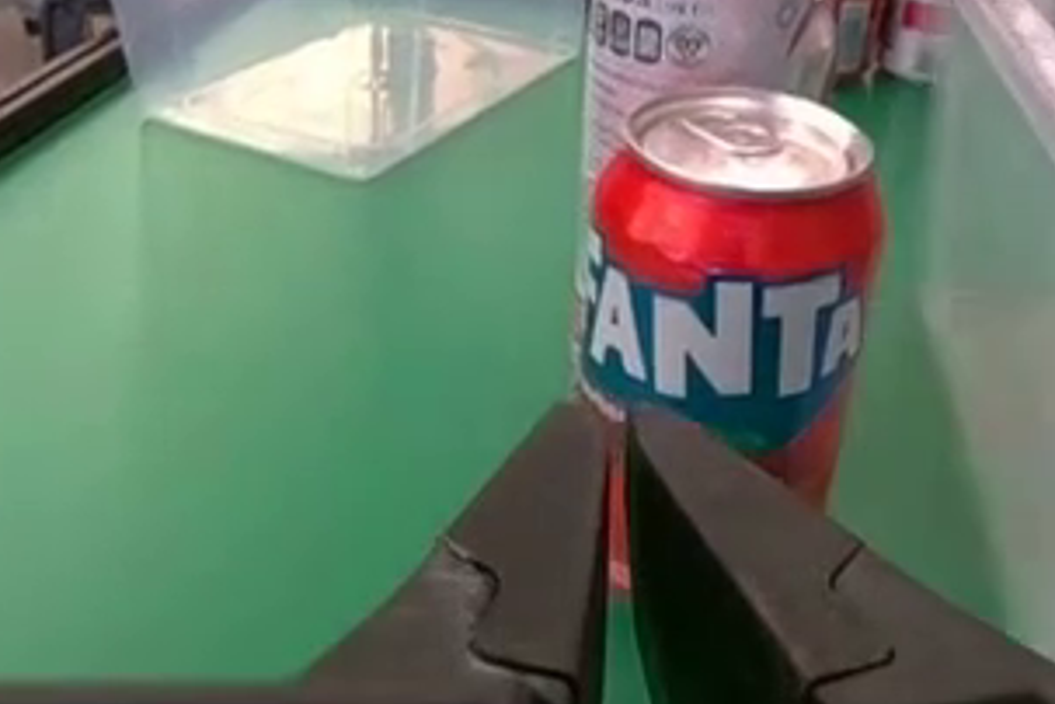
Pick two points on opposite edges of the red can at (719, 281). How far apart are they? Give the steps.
True span: about 5.9 cm
Edges: (585, 254), (861, 311)
Apparent span = sqrt((861 - 585)^2 + (311 - 254)^2) = 282 px
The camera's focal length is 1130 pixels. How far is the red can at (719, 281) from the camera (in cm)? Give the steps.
Distance = focal length * true span / apparent span = 1130 * 5.9 / 282 = 23.6 cm
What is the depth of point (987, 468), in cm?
31.3
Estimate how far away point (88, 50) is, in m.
0.584
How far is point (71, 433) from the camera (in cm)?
33.6
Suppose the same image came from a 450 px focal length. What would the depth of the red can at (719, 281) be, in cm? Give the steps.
Distance = focal length * true span / apparent span = 450 * 5.9 / 282 = 9.4 cm
